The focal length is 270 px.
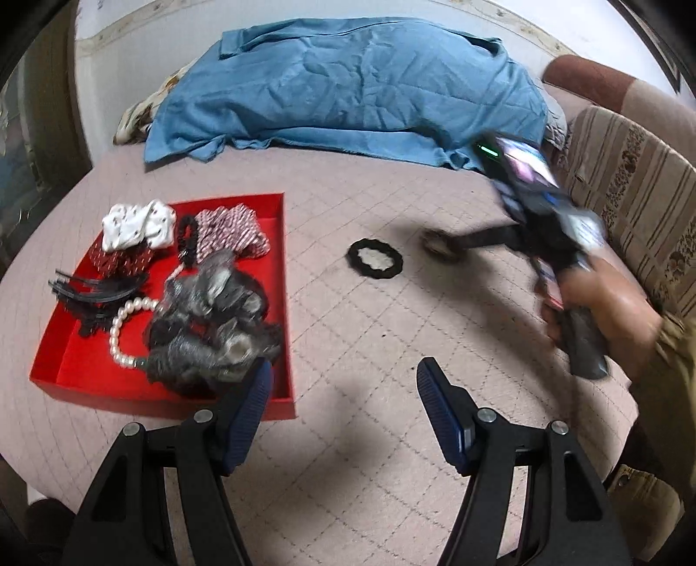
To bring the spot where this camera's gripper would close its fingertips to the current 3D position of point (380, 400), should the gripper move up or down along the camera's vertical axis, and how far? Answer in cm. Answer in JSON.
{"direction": "down", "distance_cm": 3.9}

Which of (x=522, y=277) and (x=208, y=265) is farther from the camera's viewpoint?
(x=522, y=277)

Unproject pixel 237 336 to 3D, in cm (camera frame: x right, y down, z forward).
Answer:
(-5.9, 2.4, 13.5)

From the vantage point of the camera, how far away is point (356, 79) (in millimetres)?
420

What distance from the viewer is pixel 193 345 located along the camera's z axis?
0.409ft

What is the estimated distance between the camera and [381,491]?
5.05 inches

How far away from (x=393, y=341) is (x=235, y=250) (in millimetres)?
159

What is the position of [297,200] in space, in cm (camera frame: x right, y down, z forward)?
(-6.5, -12.1, 33.8)

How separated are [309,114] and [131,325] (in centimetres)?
50.0

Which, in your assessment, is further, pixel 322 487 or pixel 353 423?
pixel 353 423

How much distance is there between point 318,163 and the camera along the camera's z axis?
0.434m

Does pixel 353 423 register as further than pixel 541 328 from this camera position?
No

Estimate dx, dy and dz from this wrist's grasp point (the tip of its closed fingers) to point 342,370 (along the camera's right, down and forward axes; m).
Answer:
(-0.003, 0.021, 0.054)

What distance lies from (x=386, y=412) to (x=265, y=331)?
0.313ft

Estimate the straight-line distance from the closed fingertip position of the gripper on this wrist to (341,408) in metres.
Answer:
0.054

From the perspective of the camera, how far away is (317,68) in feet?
1.375

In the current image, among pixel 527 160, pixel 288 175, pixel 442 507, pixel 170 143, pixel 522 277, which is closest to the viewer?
pixel 442 507

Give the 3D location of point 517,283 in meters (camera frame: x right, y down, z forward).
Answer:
(0.206, -0.010, 0.274)

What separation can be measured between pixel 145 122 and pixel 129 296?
1.989 ft

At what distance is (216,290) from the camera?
0.153 m

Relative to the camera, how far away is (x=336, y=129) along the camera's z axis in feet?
1.609

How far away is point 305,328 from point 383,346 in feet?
0.206

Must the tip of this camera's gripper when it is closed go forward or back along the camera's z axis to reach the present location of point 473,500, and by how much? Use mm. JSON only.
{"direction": "back", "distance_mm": 90}

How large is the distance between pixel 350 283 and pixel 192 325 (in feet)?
0.476

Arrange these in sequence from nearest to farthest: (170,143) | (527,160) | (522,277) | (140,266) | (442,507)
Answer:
1. (442,507)
2. (527,160)
3. (140,266)
4. (522,277)
5. (170,143)

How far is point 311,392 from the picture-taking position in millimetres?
171

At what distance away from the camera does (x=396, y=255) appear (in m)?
0.276
